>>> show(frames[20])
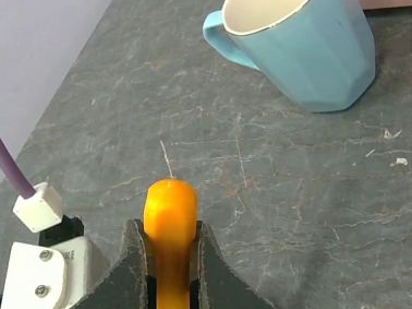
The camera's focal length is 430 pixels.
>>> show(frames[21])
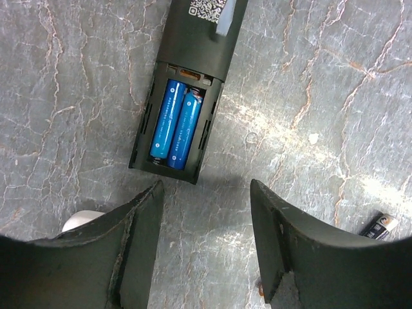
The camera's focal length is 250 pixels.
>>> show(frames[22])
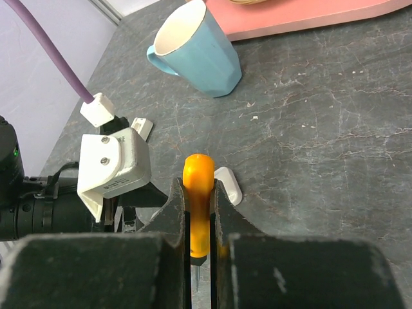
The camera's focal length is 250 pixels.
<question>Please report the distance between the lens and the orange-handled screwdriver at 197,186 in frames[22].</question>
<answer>12.2 centimetres</answer>
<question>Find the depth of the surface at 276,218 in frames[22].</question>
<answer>25.4 centimetres</answer>
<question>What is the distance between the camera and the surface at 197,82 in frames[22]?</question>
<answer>33.4 centimetres</answer>
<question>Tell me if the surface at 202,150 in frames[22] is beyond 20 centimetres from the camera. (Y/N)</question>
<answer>Y</answer>
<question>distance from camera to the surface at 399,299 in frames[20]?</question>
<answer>24.9 centimetres</answer>
